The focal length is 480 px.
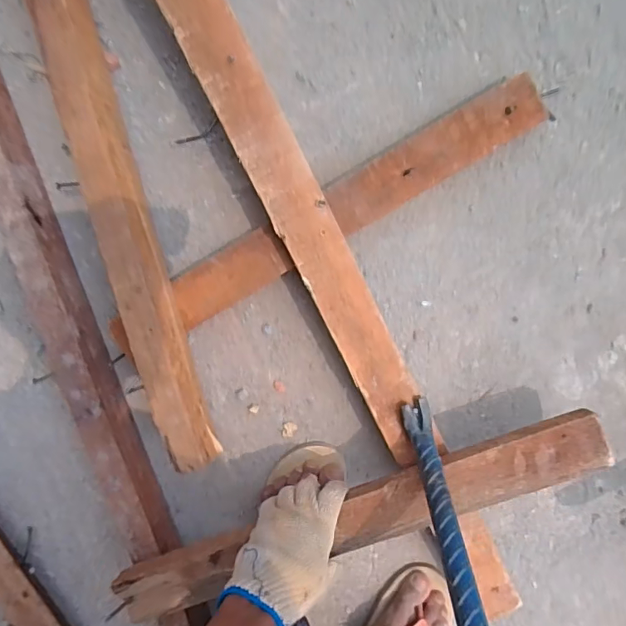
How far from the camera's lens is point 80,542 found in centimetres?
62.5

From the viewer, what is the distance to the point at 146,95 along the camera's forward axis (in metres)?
0.53

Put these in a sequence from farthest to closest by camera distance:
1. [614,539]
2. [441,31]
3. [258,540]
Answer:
[614,539] > [441,31] > [258,540]

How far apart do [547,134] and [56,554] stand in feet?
2.57

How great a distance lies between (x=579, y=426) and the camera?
0.47 meters

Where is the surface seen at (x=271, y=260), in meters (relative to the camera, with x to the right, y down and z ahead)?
(-0.044, -0.056, 0.513)

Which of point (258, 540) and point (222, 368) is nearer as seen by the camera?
point (258, 540)

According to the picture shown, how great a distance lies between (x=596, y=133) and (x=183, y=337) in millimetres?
487

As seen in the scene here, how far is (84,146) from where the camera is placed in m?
0.45

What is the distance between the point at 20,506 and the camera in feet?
2.05

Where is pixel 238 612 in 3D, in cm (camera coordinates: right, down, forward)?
(-5.9, 23.7, 37.9)

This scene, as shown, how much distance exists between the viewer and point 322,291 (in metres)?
0.48

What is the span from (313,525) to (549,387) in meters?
0.31

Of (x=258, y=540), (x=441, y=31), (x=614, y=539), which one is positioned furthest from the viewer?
(x=614, y=539)

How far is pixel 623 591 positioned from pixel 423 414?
1.220ft

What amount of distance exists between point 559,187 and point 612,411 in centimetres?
26.6

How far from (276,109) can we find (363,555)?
532mm

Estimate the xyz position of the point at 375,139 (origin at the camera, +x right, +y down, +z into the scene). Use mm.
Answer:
(68, -189, 521)

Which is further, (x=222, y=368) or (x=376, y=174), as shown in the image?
(x=222, y=368)

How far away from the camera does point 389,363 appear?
49.6 cm

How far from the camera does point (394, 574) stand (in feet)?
1.98

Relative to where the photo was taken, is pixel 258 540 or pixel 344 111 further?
pixel 344 111

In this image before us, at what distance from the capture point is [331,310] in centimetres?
48.5
